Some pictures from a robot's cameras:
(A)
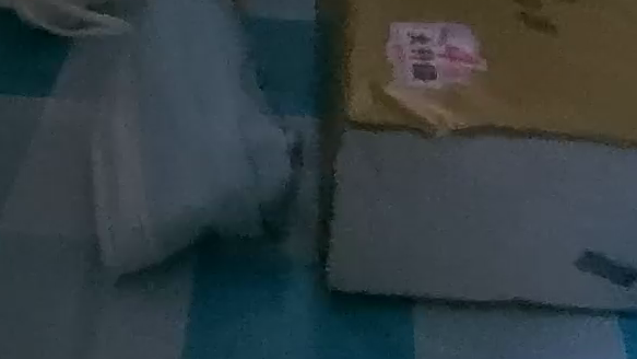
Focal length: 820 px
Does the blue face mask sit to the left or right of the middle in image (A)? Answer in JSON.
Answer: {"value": "left"}
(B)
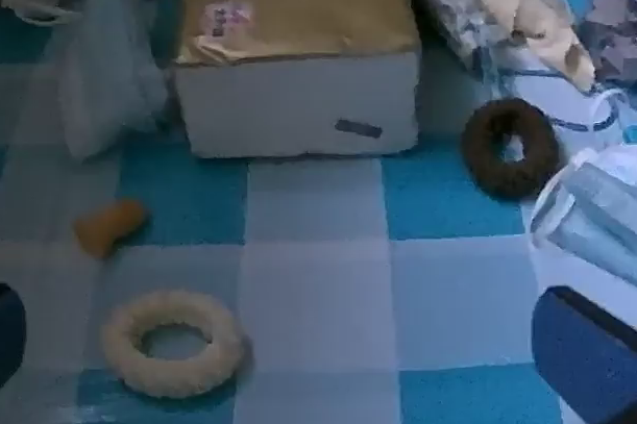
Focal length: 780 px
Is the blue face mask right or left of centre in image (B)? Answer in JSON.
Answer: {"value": "right"}
